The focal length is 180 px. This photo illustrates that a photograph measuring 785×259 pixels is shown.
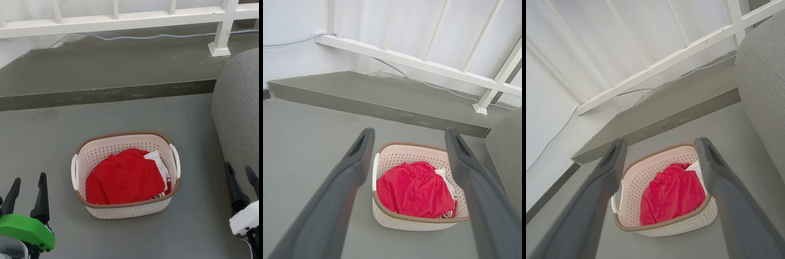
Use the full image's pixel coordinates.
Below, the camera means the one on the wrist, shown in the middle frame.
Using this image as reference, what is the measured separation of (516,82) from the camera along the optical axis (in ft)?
3.386

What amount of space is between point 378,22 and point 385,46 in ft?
0.647

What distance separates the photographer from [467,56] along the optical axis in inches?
38.58

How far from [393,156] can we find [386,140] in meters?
0.163

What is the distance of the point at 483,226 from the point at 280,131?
0.735 meters

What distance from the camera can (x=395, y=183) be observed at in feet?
1.741

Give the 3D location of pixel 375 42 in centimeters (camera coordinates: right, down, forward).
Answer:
(-8.9, -45.4, 90.5)

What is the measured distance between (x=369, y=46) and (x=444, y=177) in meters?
0.609

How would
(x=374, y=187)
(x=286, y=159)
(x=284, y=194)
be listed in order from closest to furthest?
(x=374, y=187) → (x=284, y=194) → (x=286, y=159)

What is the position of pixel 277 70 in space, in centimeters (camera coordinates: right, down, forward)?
(-45.4, -23.5, 69.9)

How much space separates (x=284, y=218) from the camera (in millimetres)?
465

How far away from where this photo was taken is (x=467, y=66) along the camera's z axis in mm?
784

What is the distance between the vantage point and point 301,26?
2.120 feet

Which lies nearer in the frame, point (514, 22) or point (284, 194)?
point (284, 194)

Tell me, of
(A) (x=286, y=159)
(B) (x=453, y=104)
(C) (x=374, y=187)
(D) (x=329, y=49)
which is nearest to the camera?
(C) (x=374, y=187)

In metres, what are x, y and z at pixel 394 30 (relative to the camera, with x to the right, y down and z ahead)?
(0.008, -0.520, 0.903)

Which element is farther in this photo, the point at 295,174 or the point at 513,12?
the point at 513,12

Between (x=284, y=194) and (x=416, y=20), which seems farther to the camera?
(x=416, y=20)

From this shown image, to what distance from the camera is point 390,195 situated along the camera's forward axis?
516 mm

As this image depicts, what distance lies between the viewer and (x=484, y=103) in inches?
36.16

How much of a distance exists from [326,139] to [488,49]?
0.974 metres

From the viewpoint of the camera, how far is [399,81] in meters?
0.994

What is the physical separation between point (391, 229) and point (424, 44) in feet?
2.938
